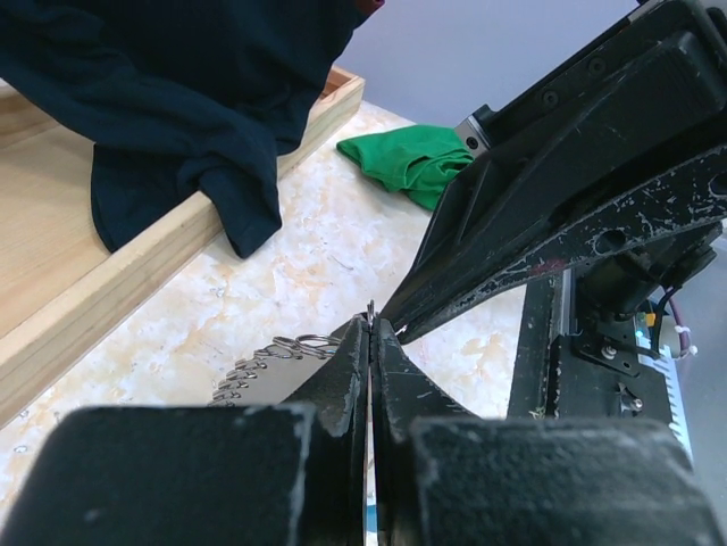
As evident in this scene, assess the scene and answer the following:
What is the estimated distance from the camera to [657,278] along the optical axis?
415 mm

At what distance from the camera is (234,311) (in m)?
0.37

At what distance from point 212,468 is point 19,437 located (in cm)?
32.0

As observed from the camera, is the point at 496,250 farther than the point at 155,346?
No

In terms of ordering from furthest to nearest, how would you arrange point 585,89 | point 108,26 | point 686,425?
point 686,425 > point 108,26 > point 585,89

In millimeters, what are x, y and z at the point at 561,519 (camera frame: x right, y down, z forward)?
(13, 17, 30)

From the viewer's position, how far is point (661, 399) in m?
0.42

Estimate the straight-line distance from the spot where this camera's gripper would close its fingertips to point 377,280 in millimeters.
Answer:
290

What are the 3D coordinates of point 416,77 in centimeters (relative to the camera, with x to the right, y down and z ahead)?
(7.5, -31.4, 70.9)

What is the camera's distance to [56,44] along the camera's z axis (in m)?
0.33

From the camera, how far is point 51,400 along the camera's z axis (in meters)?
0.28

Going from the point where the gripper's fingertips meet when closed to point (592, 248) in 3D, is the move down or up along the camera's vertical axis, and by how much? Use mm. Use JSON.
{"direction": "up", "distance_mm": 27}

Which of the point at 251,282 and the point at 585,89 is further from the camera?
the point at 251,282

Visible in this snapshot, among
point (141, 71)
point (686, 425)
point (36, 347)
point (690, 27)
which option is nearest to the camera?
point (690, 27)

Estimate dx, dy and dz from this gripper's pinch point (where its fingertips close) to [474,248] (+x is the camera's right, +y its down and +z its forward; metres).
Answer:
(0.035, -0.028, 0.001)

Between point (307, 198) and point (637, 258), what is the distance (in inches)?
13.41

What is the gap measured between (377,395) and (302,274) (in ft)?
1.10

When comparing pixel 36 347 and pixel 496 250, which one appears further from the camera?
pixel 36 347

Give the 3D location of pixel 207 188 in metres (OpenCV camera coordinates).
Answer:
(-0.138, -0.073, 0.377)

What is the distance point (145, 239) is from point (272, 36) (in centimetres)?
21.5

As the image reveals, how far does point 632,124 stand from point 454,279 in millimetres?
69

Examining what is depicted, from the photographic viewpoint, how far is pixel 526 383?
1.372 feet

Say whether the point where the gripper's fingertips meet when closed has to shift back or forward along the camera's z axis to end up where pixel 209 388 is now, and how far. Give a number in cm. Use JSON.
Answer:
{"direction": "forward", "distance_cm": 17.0}

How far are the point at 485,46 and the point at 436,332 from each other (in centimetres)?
47.3

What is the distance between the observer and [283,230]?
0.45 m

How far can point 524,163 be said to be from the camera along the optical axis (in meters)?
0.17

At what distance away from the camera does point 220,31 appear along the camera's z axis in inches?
14.59
